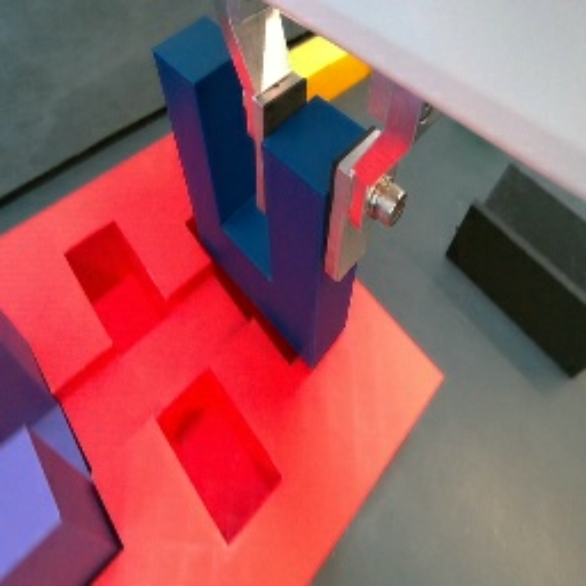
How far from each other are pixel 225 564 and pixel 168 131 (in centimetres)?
30.5

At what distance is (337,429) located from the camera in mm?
188

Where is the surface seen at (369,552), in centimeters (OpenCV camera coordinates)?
(5.0, 11.5, 21.2)

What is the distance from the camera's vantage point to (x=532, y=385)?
26.9 cm

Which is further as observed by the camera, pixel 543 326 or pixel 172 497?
pixel 543 326

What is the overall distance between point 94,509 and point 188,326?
87mm

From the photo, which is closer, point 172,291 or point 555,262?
point 172,291

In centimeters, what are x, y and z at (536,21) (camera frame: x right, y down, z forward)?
(3.9, -3.2, 5.5)

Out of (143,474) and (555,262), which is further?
(555,262)

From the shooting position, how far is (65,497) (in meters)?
0.124

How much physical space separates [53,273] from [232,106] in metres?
0.136

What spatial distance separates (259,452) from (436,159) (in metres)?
0.303

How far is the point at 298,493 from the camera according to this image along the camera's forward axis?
0.173m

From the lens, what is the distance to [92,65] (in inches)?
12.73

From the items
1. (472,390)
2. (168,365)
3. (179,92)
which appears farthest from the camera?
(472,390)

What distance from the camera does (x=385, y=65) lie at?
74mm

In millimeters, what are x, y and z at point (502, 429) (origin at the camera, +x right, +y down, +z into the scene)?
(153, 71, 252)

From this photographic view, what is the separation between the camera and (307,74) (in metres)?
0.356

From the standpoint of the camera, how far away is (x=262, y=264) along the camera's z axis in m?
0.189

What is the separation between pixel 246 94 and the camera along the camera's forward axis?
5.09 inches

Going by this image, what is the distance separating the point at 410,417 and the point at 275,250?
4.03 inches

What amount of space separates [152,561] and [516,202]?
348mm

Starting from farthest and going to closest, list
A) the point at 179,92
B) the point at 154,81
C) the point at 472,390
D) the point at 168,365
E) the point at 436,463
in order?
the point at 154,81 > the point at 472,390 > the point at 436,463 > the point at 168,365 > the point at 179,92
